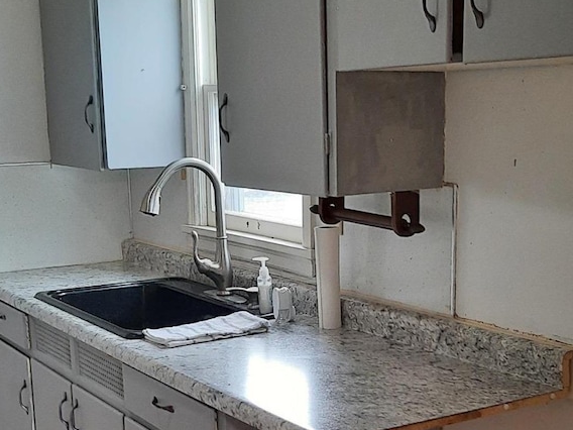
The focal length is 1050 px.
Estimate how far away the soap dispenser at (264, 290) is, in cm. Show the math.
Endpoints: (261, 257), (267, 316)
Real size ≈ 17.7 cm
Size in pixels = sqrt((267 - 261)^2 + (316 - 257)^2) = 59 px
Distance from the camera = focal length * real size / size in pixels = 1050 * 17.7 / 59 = 315.0 cm
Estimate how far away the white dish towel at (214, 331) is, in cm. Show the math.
Endpoints: (148, 342), (264, 319)
Real size ≈ 32.6 cm
Size in pixels = sqrt((264 - 148)^2 + (342 - 319)^2) = 118 px
Distance from the camera = focal length * real size / size in pixels = 1050 * 32.6 / 118 = 290.1 cm
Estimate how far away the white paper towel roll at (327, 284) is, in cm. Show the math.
Endpoints: (327, 226), (327, 331)
Real size ≈ 28.7 cm
Size in pixels = 331 - 226 = 105 px
Distance from the camera = focal length * real size / size in pixels = 1050 * 28.7 / 105 = 287.0 cm
